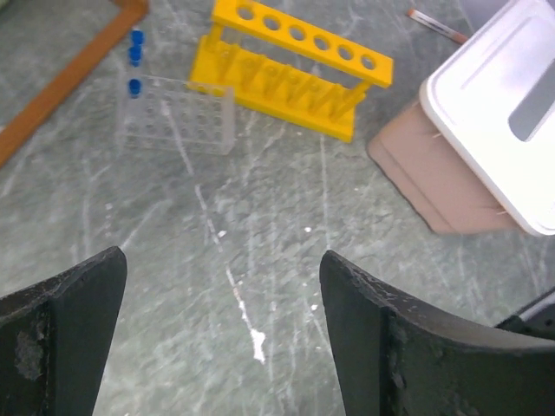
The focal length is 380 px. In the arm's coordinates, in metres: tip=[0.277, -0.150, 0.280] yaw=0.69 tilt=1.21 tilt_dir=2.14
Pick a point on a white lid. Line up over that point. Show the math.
White lid: pixel (512, 97)
Where the gripper would land: (154, 299)
Error right in the picture ≈ 0.361 m
Error up in the picture ≈ 0.218 m
Picture right, in the arm's axes = (cos(yaw), sin(yaw)) = (cos(0.69), sin(0.69)) = (0.771, 0.637)
Picture up, in the arm's axes = (-sin(yaw), cos(yaw)) = (-0.637, 0.771)
Move = error right × picture right + error up × picture up = 0.361 × (0.771, 0.637) + 0.218 × (-0.637, 0.771) = (0.139, 0.398) m
New position = tip + move = (0.277, -0.150) + (0.139, 0.398) = (0.416, 0.248) m
Length of the move = √(0.139² + 0.398²) = 0.422 m
Lined up before moving (within 0.02 m)? 0.422 ≥ 0.02, so no
